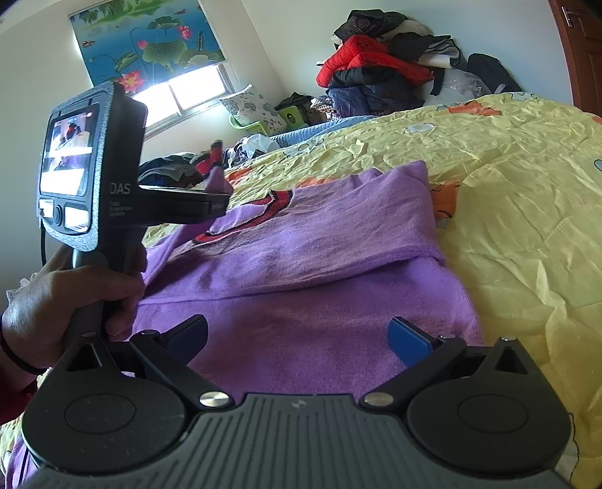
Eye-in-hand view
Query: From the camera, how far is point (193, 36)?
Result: 187.2cm, roughly.
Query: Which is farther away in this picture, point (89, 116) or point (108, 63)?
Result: Looks like point (108, 63).
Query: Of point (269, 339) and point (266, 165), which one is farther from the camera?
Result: My answer is point (266, 165).
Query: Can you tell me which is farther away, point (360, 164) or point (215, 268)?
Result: Point (360, 164) is further.
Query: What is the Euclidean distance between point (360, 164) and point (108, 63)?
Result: Just about 239.7cm.
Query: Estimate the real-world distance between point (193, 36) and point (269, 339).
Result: Around 281.8cm, point to point.
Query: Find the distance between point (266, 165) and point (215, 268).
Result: 41.9cm
